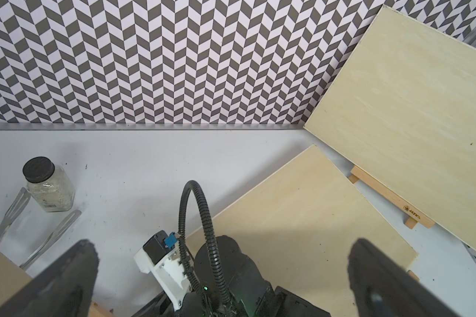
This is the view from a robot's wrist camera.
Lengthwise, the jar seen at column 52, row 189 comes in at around 11.9 cm.
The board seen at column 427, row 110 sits 50.6 cm from the camera.
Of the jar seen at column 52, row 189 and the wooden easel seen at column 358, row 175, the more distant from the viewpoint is the wooden easel.
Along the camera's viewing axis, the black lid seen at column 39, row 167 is 44.3 cm out.
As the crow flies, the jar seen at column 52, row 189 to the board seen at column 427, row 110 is 74.6 cm.
